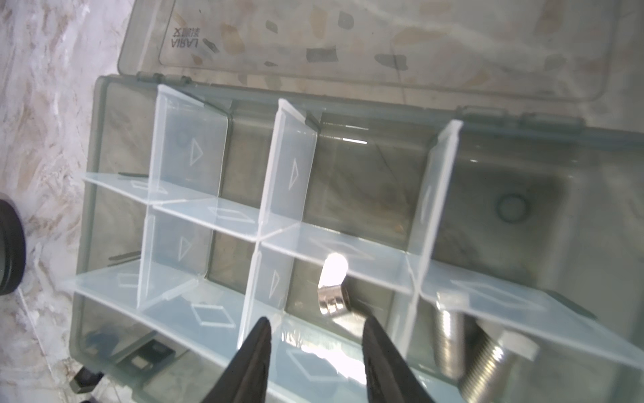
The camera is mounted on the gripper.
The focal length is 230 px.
I'm trying to aim at the smoky lid near (313, 41) — tell me the sideways and up/down shift.
Options: 0.4 cm to the left / 10.9 cm down | 0.4 cm to the left / 10.9 cm up
=> 0.4 cm to the left / 10.9 cm up
Distance between end-effector fingertips and the silver wing nut near (333, 292)?
Options: 10.4 cm | 7.1 cm | 15.2 cm | 4.8 cm
=> 4.8 cm
Quick check: fingertips to the smoky lid near (313, 41), along the approach axis, how far?
Options: 12.2 cm | 7.1 cm
=> 12.2 cm
